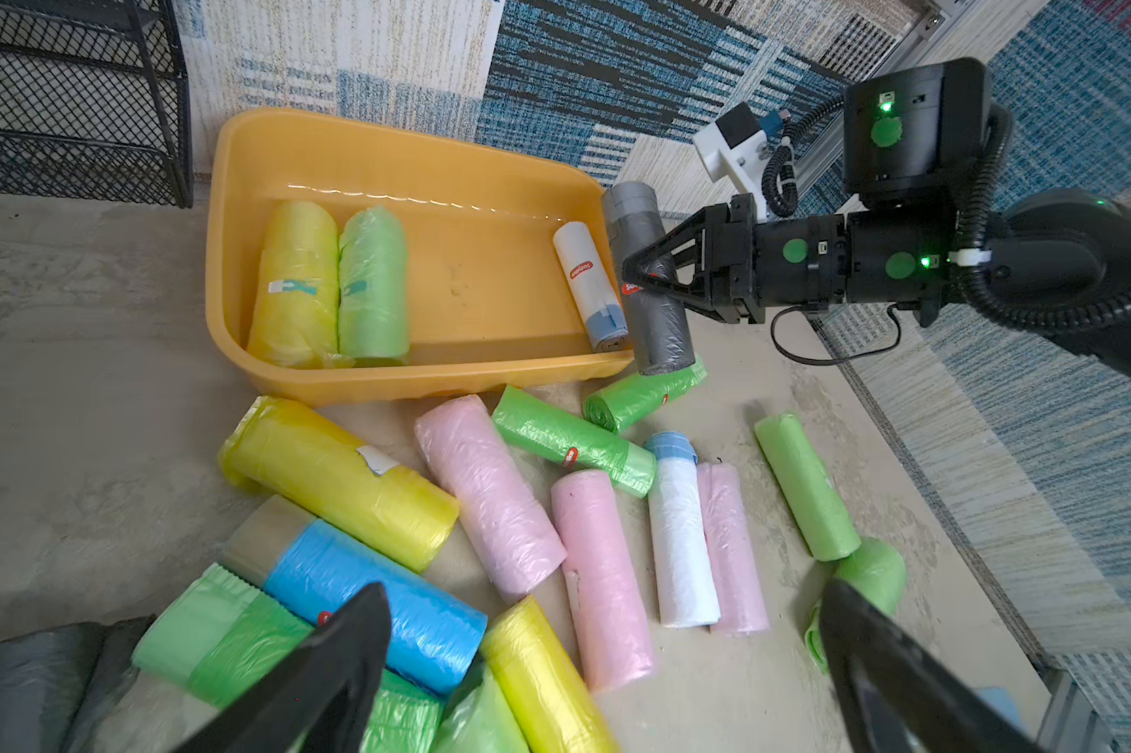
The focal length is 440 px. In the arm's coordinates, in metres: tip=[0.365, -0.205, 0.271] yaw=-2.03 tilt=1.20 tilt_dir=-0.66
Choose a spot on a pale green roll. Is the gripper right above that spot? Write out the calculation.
Pale green roll: pixel (373, 326)
Where the gripper would land: (439, 679)
Gap right in the picture: about -0.093 m
Gap up in the picture: about 0.193 m
Picture right, in the arm's axes = (cos(yaw), sin(yaw)) = (cos(-2.03), sin(-2.03)) = (-0.443, -0.896)
Picture up, in the arm's axes = (-sin(yaw), cos(yaw)) = (0.896, -0.443)
Move = gap right * picture right + gap up * picture up = -0.093 * (-0.443, -0.896) + 0.193 * (0.896, -0.443) = (0.214, -0.002) m
Target = tip + move = (0.365, -0.205) + (0.214, -0.002) = (0.579, -0.207) m
Distance to move = sqrt(0.214^2 + (-0.002)^2) = 0.214 m
Lined up (within 0.02 m)? 0.214 >= 0.02, so no
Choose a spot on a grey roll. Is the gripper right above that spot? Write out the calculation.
Grey roll: pixel (630, 209)
Where the gripper would land: (439, 679)
Gap right in the picture: about 0.062 m
Gap up in the picture: about 0.283 m
Picture right, in the arm's axes = (cos(yaw), sin(yaw)) = (cos(-2.03), sin(-2.03)) = (-0.443, -0.896)
Picture up, in the arm's axes = (-sin(yaw), cos(yaw)) = (0.896, -0.443)
Move = gap right * picture right + gap up * picture up = 0.062 * (-0.443, -0.896) + 0.283 * (0.896, -0.443) = (0.226, -0.181) m
Target = tip + move = (0.365, -0.205) + (0.226, -0.181) = (0.591, -0.386) m
Distance to move = sqrt(0.226^2 + (-0.181)^2) = 0.290 m
Lined up (within 0.02 m)? 0.290 >= 0.02, so no
